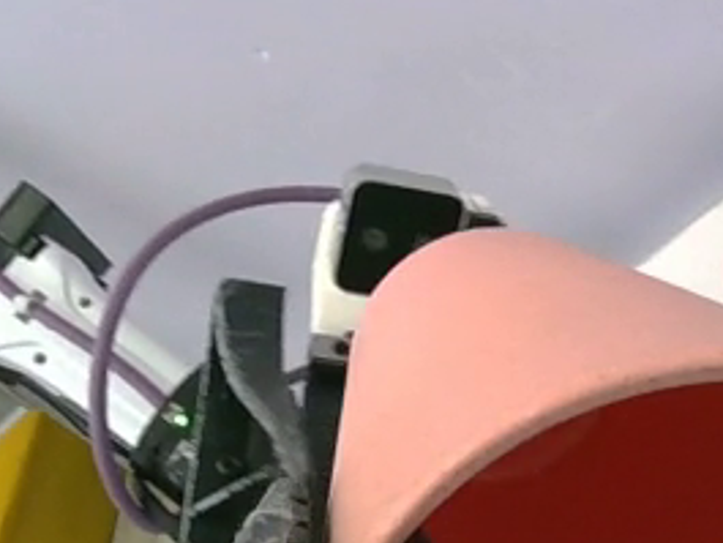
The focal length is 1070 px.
Give me the range from the camera to the spot at [574, 165]. Use m. Reply in plain English.
=> 0.898 metres, roughly.
From where this photo was taken, how far away is the spot at [85, 156] in m? Reply in plain English.
=> Roughly 0.879 metres.
The spot at [66, 222] and the spot at [617, 140]: which is further from the camera? Reply in plain English.
=> Farther: the spot at [617, 140]
Tell me the distance from the viewpoint to the spot at [306, 227]. Use m. Reply in plain English.
=> Roughly 0.909 metres.
